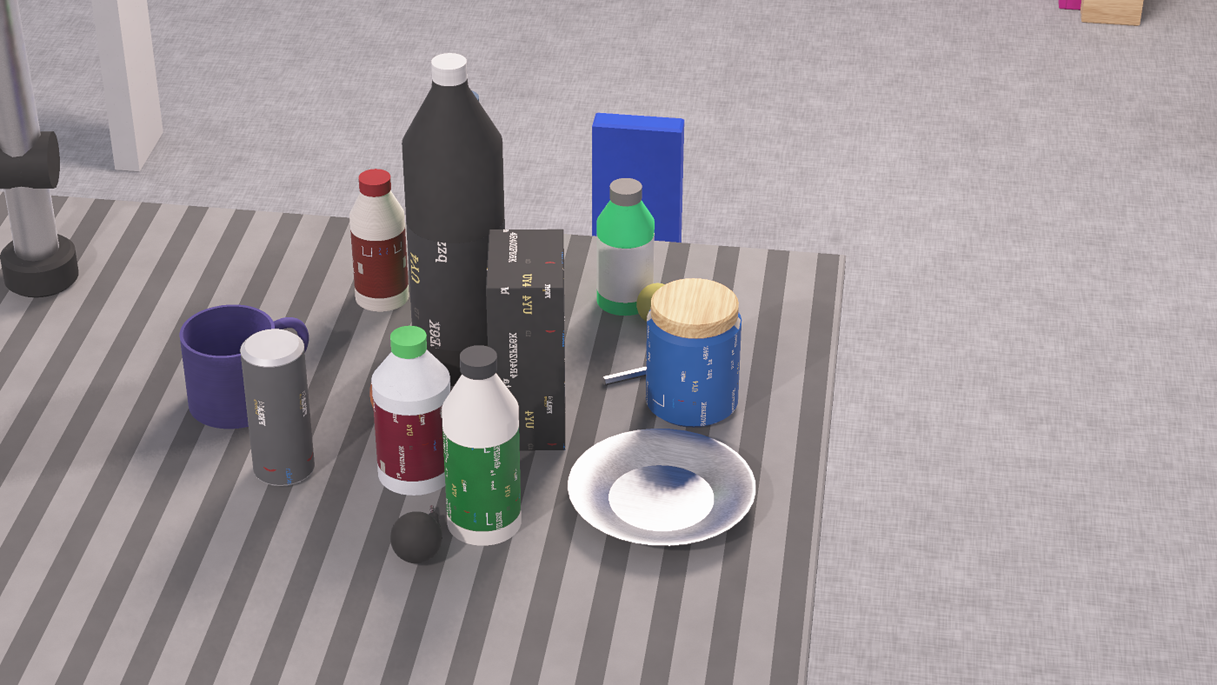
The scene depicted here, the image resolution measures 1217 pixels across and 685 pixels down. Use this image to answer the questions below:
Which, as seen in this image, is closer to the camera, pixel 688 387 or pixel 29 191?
pixel 688 387

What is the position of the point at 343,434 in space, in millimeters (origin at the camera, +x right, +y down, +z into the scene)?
(-236, 82, 2027)

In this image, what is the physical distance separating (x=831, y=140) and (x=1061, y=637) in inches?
49.57

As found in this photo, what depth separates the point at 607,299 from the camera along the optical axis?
217.9cm

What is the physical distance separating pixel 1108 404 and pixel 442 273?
1507 millimetres

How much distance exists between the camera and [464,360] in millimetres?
1824

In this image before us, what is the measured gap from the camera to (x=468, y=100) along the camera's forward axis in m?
1.955

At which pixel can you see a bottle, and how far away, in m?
(409, 415), 1.907 m

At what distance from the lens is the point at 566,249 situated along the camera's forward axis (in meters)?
2.280

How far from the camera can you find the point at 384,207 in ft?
6.999

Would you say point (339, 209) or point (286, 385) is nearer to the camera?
point (286, 385)

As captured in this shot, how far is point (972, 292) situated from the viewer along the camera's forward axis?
11.428 feet

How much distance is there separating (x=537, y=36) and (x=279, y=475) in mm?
2329

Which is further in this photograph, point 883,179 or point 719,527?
point 883,179

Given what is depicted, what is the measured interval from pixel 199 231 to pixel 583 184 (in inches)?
58.77

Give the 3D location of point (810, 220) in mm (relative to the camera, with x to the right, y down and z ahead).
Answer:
(324, -196, 3654)

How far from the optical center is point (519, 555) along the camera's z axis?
1892 mm

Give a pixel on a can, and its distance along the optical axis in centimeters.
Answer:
(277, 407), 191.2 centimeters

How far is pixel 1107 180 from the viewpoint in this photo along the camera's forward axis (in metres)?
3.760
